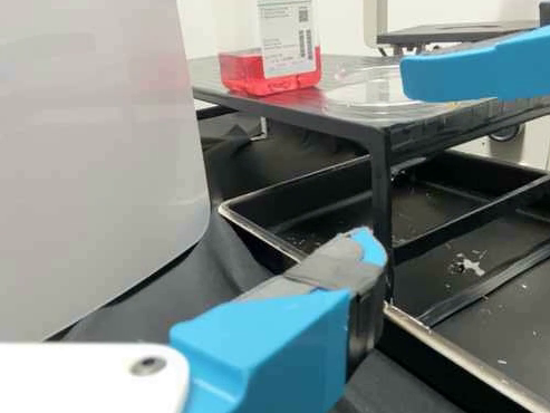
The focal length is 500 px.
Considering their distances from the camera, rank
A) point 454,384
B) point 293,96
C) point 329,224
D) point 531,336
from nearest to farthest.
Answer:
point 454,384
point 531,336
point 293,96
point 329,224

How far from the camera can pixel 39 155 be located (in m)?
0.367

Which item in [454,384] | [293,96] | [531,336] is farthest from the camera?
[293,96]

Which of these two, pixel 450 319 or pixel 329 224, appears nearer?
pixel 450 319

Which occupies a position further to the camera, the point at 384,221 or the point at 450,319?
the point at 450,319

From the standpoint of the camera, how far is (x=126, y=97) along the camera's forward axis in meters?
0.416

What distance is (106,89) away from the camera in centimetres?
39.9

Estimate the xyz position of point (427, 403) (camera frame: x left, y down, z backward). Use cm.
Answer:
(-8.9, 11.4, -29.3)

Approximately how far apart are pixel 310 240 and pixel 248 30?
214 millimetres

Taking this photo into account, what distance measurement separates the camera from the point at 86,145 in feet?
1.294

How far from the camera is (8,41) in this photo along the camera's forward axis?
337 millimetres

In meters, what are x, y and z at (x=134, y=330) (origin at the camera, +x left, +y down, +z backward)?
(0.106, 0.094, -0.390)

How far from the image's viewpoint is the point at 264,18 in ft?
1.320

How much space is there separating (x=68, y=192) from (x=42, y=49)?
0.104 m

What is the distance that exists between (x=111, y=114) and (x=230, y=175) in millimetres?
317

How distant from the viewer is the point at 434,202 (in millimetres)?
564

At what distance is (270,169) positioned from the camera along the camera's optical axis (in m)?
0.734

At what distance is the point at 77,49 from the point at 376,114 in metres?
0.225

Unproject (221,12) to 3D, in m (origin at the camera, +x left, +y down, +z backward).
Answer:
(0.046, -0.169, -0.433)

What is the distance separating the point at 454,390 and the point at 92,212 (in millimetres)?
293

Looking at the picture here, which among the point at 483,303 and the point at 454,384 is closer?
the point at 454,384

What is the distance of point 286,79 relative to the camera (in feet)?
1.408

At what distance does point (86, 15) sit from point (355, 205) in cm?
33.3
